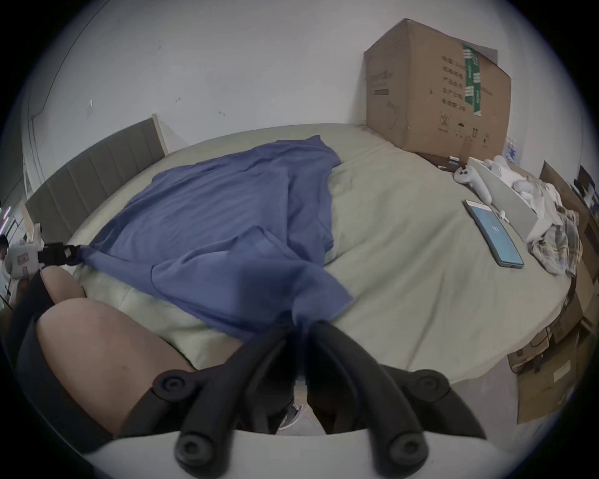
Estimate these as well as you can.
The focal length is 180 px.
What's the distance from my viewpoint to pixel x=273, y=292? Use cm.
15.1 centimetres.
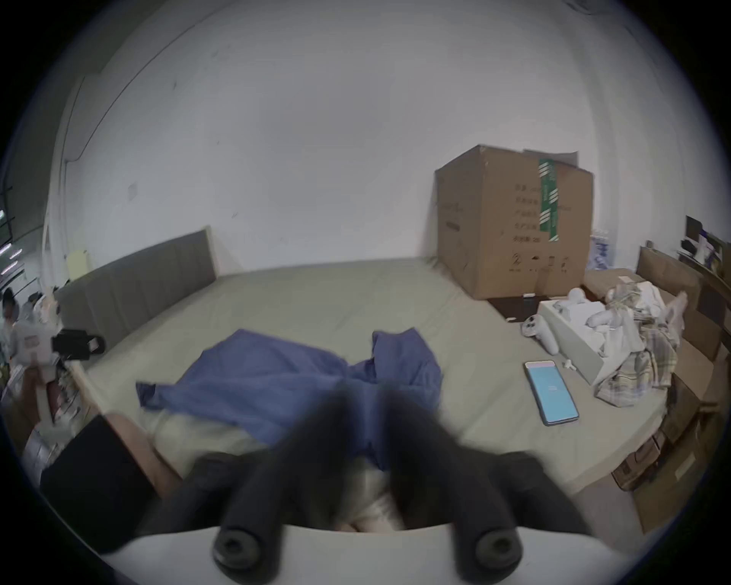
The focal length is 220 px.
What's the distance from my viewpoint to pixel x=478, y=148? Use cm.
49.9 centimetres.
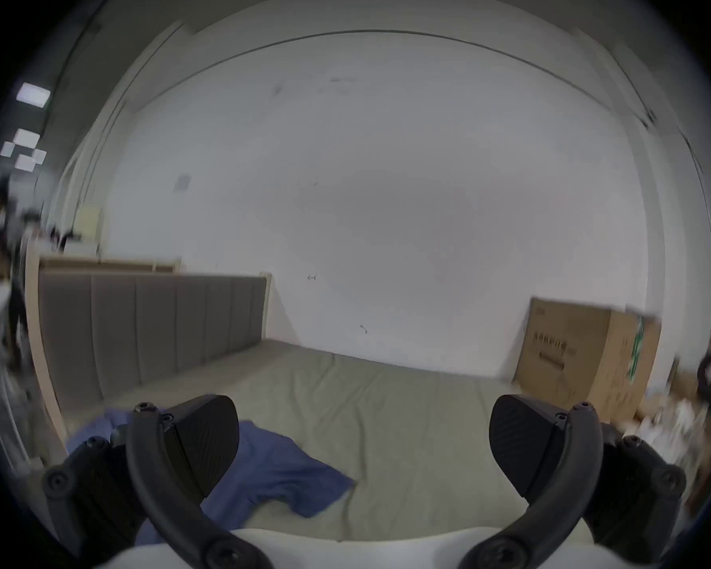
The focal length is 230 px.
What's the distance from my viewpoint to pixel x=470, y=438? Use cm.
51.7 centimetres.
